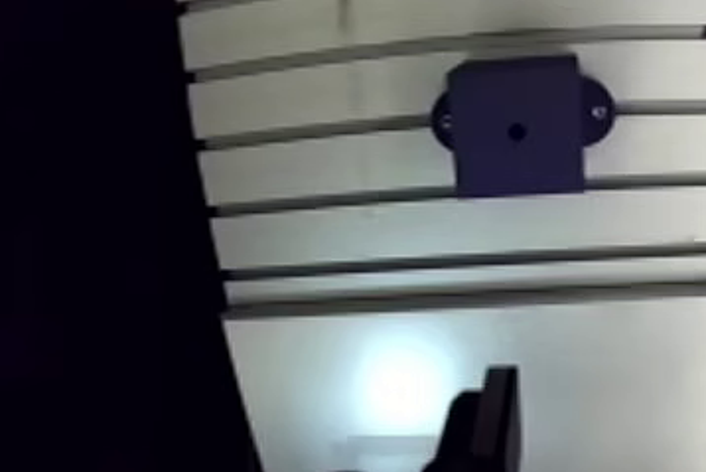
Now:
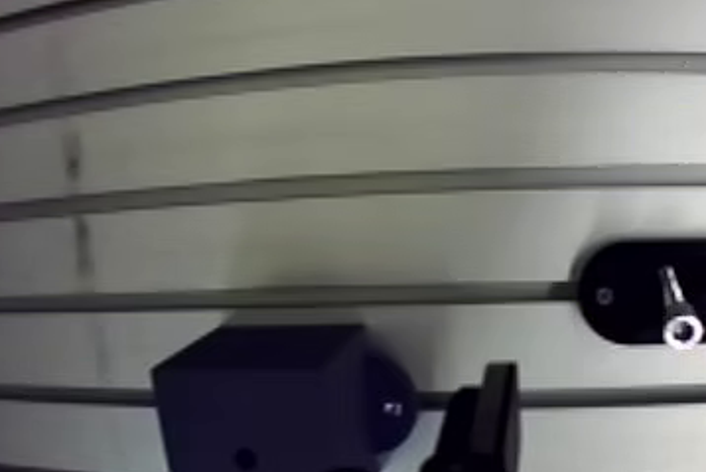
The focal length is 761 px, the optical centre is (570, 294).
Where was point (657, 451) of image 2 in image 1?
out of view
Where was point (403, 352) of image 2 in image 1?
[604, 74]
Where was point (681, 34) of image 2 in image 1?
out of view
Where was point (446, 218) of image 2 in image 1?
out of view
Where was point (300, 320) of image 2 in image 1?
[527, 54]
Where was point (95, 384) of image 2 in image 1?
[347, 118]
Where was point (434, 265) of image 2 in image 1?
[627, 14]
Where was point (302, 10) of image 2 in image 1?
out of view
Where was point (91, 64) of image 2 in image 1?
out of view
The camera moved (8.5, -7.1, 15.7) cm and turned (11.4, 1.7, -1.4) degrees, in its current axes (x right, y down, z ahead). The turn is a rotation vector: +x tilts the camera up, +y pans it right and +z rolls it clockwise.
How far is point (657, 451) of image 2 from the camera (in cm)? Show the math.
Same point in image 1: out of view, so can't triangulate
Depth ≈ 35.2 cm
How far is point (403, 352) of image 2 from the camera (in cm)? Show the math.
Same point in image 1: (604, 74)
Lens distortion: small
Corrected for the turn = (604, 74) rotated by (-11.4, -1.7, 1.4) degrees = (584, 232)
Shift in x = 584 - 403 = 181 px
Pixels from centre = 584 - 570 = 14 px
Depth = (focal length · move right - pixels from centre · move ahead) / shift = (761 · 8.5 - 14 · 15.7) / 181 = (6468.5 - 219.8) / 181 = 6248.7 / 181 = 34.5 cm
